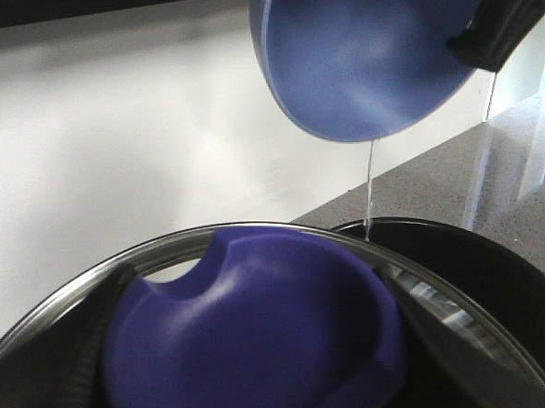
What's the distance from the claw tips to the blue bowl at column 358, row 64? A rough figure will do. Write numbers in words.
twenty-two centimetres

